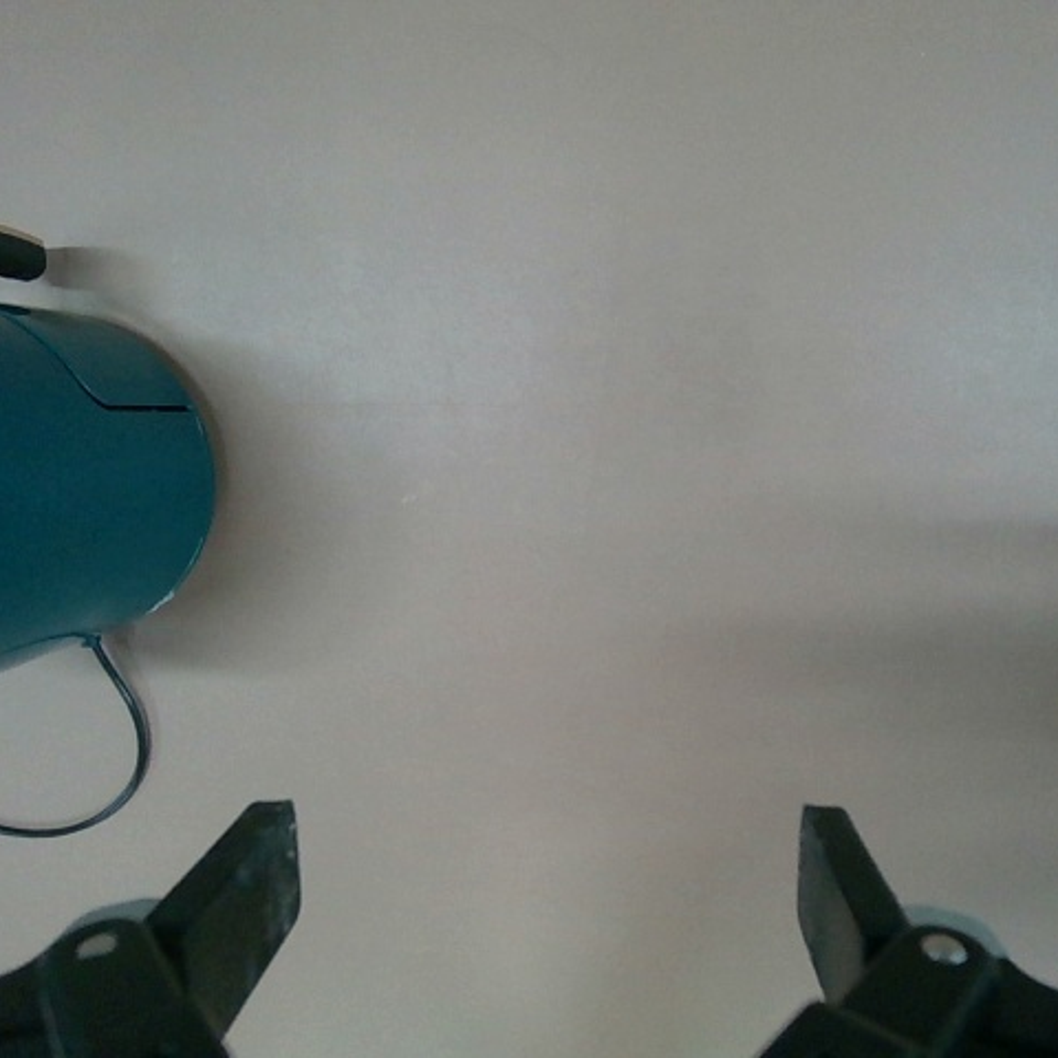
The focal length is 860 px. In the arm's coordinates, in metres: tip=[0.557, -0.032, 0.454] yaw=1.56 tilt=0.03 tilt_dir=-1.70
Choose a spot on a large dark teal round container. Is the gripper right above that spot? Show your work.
Large dark teal round container: pixel (49, 446)
Going straight down, the gripper lands at: (605, 570)
Gap right in the picture ≈ -0.293 m
Gap up in the picture ≈ 0.093 m
Picture right, in the arm's axes = (cos(yaw), sin(yaw)) = (cos(1.56), sin(1.56)) = (0.011, 1.000)
Picture up, in the arm's axes = (-sin(yaw), cos(yaw)) = (-1.000, 0.011)
Move = gap right × picture right + gap up × picture up = -0.293 × (0.011, 1.000) + 0.093 × (-1.000, 0.011) = (-0.096, -0.292) m
Goal = tip + move = (0.557, -0.032) + (-0.096, -0.292) = (0.461, -0.324) m
Distance to move = √((-0.096)² + (-0.292)²) = 0.307 m
Lined up (within 0.02 m)? 0.307 ≥ 0.02, so no
